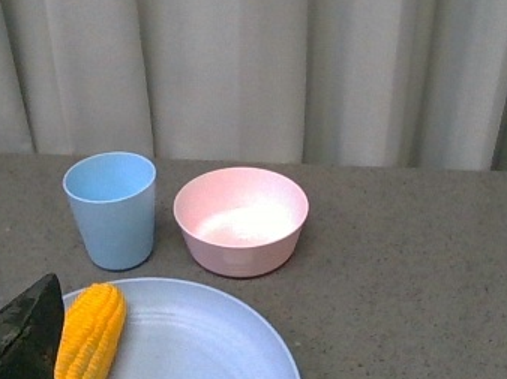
The horizontal and vertical correction to target the corn is 11.5 centimeters to the left and 23.5 centimeters down.
Counting only the direction the gripper points, the corn is ahead of the jaw tips by 22.7 centimeters.
